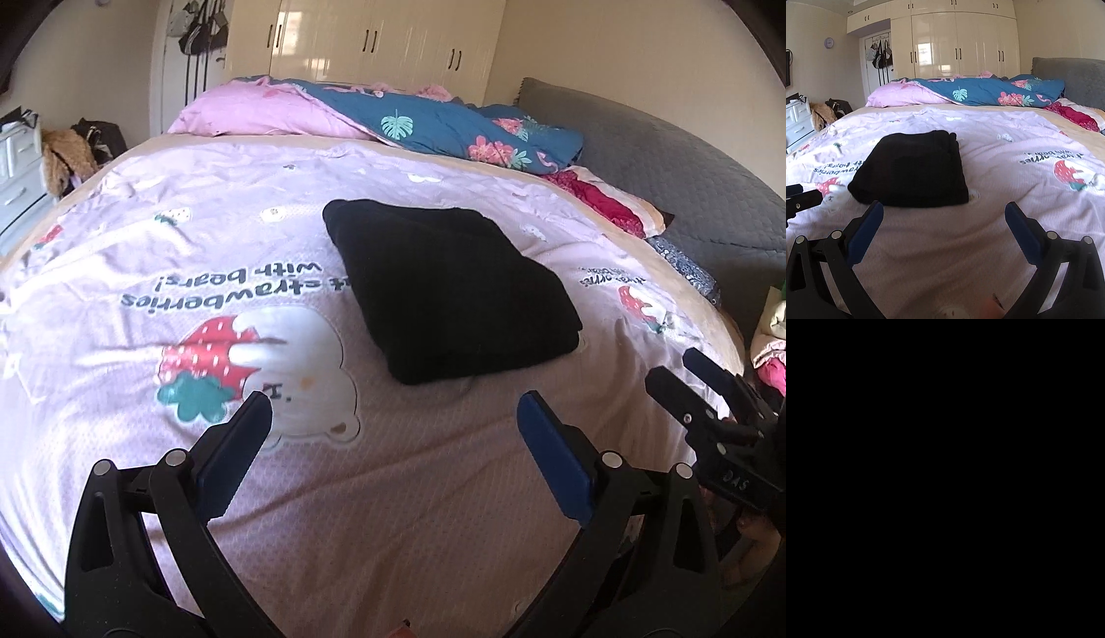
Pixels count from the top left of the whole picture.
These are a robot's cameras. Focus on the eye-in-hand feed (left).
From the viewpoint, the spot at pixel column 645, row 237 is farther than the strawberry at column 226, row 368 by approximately 63.0 centimeters.
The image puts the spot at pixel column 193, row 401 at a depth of 16.6 centimeters.
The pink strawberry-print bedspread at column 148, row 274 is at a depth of 24.2 centimeters.
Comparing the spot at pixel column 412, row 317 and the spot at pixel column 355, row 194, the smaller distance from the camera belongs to the spot at pixel column 412, row 317.
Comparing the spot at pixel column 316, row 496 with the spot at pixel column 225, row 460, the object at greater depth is the spot at pixel column 316, row 496.
